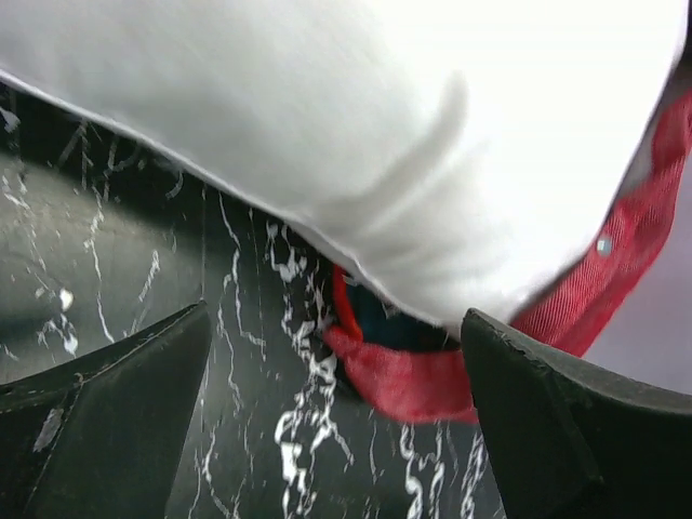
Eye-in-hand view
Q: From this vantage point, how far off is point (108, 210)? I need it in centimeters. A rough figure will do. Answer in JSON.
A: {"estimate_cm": 21}
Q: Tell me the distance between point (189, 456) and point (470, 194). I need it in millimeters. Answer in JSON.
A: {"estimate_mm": 211}
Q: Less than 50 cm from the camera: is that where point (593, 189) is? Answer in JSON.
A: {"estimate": true}
